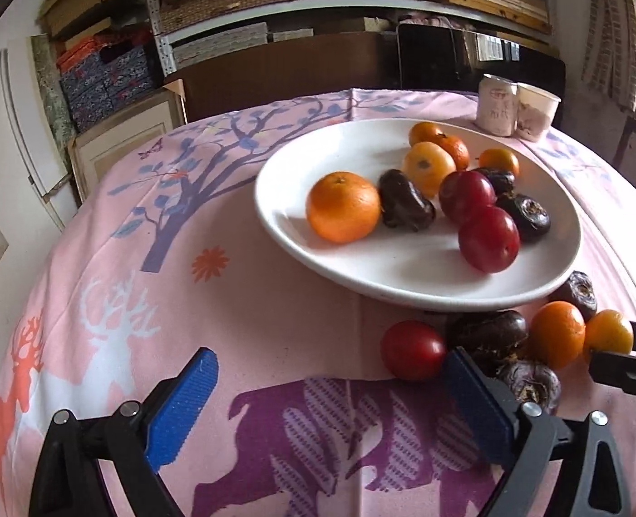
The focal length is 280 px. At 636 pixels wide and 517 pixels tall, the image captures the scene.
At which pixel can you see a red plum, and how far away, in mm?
(413, 349), 110 mm

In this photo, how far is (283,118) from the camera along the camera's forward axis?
0.415 m

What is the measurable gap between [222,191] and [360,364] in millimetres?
218

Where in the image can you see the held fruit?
[608, 333]

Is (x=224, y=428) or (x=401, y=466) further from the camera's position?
(x=224, y=428)

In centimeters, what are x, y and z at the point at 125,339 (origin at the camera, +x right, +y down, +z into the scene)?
(-13.5, 5.4, 15.6)

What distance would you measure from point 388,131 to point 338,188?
0.573ft

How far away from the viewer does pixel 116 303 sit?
17.9 cm

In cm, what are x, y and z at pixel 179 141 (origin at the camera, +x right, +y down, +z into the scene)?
(-24.7, -20.9, 42.2)

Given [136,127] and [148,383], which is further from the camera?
[136,127]

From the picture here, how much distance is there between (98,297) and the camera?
0.183 metres

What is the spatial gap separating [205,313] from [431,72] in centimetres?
116.9

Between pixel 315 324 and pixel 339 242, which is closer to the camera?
pixel 315 324

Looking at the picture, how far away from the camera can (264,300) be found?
167mm

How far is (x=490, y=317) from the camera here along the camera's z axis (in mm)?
104

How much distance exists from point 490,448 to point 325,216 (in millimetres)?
138

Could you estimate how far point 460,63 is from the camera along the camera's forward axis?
1790 mm

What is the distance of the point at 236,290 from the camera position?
176mm

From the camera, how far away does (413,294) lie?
0.111m
